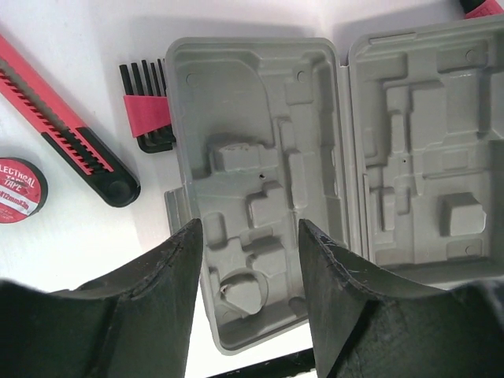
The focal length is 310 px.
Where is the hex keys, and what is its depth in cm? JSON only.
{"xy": [146, 107], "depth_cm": 20.9}
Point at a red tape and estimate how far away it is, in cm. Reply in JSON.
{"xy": [18, 189], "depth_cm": 19.6}
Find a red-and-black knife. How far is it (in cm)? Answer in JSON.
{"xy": [64, 126], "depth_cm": 19.5}
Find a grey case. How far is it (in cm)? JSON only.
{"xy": [237, 94], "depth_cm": 20.5}
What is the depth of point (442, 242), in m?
0.266
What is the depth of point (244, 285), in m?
0.214
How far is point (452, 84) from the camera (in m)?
0.240
